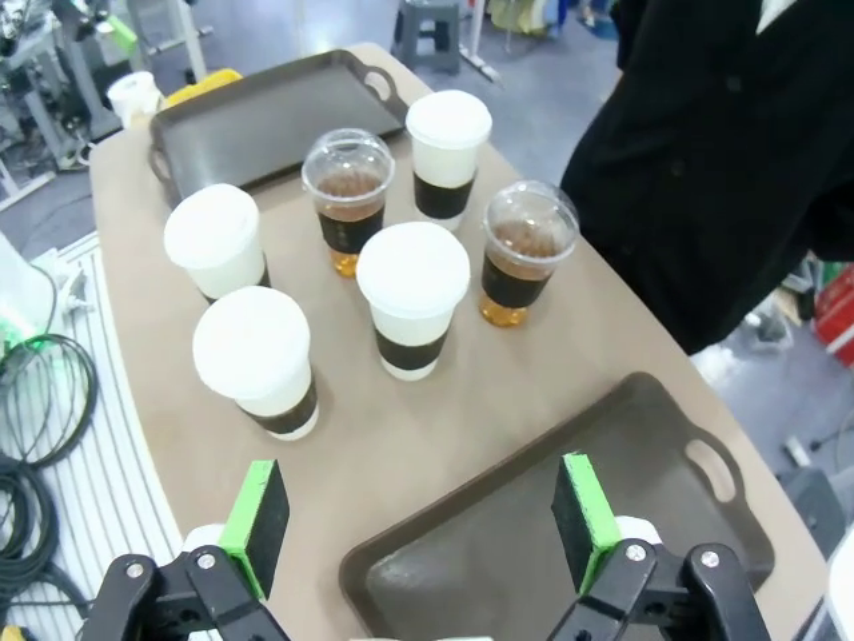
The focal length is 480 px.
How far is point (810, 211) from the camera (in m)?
0.399
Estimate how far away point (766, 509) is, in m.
0.445
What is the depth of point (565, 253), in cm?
41.6
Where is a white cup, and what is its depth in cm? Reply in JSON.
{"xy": [449, 123], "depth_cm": 46.9}
